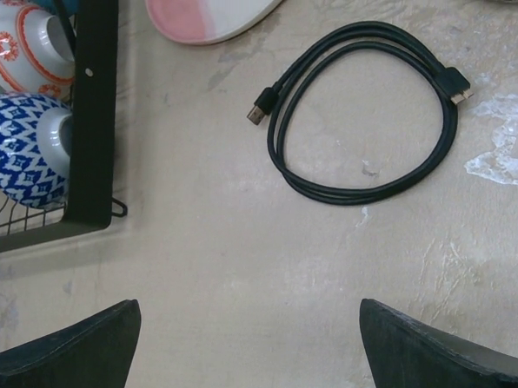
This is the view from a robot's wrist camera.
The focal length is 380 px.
Question: which way should the blue-and-white patterned dish at column 24, row 121 move sideways to be horizontally centered in the image? one word please.
Answer: Right

Question: Would a rightward motion of the gripper carry it toward the speckled plate at column 198, row 22?
Answer: No

Question: Using the blue-and-white patterned dish at column 24, row 121 as the anchor, which vertical direction in the image is the speckled plate at column 198, row 22? Answer up or down.
Answer: Up

